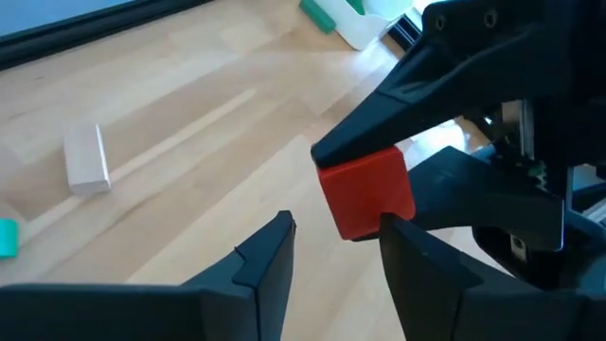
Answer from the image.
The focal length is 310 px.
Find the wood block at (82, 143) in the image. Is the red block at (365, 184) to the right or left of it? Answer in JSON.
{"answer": "right"}

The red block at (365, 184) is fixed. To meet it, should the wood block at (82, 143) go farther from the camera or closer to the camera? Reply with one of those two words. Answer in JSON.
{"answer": "closer"}

